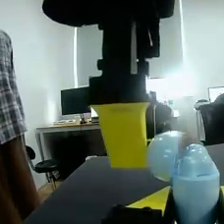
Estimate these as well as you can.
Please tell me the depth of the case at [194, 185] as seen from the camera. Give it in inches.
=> Around 3.5 in
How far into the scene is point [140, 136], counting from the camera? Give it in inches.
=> Around 5.2 in
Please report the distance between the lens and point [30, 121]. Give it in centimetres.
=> Around 236.2 cm
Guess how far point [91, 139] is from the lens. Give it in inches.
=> Around 105.9 in
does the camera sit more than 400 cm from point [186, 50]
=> No
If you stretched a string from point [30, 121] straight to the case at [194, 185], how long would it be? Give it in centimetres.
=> Around 250.0 cm
